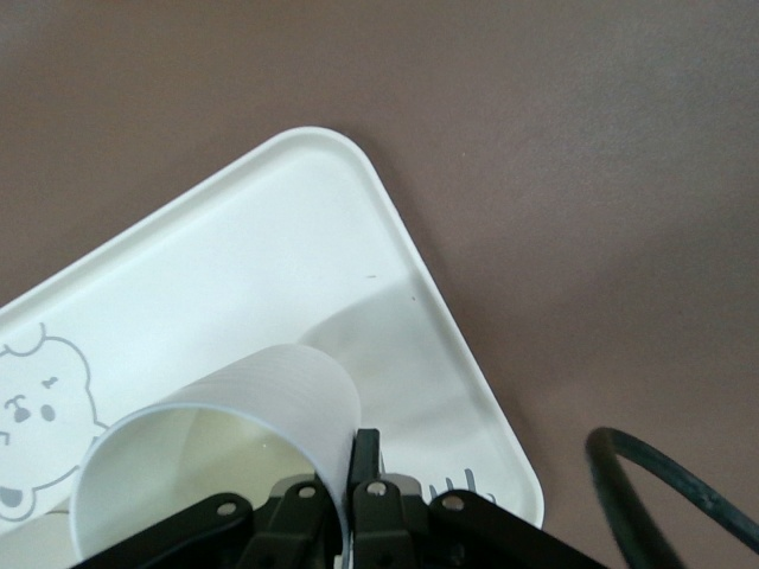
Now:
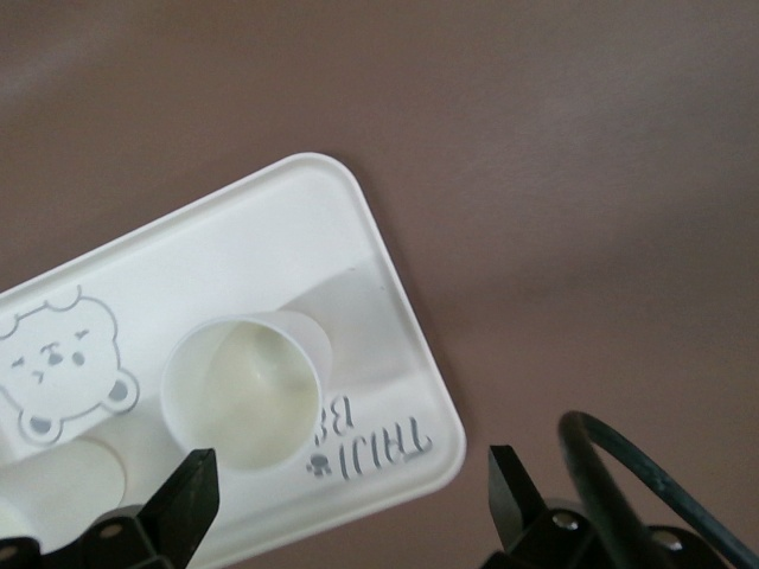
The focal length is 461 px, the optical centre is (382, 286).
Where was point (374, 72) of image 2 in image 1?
[382, 16]
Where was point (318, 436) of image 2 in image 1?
hidden
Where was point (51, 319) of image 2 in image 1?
[14, 366]
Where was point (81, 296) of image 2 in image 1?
[45, 337]
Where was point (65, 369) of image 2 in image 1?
[34, 426]
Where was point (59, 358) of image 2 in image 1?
[26, 413]
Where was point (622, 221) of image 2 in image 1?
[747, 178]
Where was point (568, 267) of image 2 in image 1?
[671, 250]
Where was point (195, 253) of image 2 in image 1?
[174, 272]
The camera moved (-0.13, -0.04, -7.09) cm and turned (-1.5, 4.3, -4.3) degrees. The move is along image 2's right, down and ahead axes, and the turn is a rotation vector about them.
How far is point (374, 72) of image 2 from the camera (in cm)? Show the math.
Same point in image 1: (382, 16)
Lens distortion: small
With the camera's turn undone = (382, 16) rotated by (1.5, -4.3, 4.3) degrees = (368, -1)
Disparity in y = -1 − 72 = -73 px
Pixels from centre = -1 − 286 = -287 px
Depth = (focal length × move down − pixels from centre × move ahead) / disparity = (461 × (-0.04) − (-287) × (-7.09)) / (-73) = (-18.44 − 2034.83) / (-73) = -2053.27 / (-73) = 28.1 cm
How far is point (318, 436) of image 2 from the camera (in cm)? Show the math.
Same point in image 1: hidden, so can't triangulate
Depth ≈ 30.0 cm
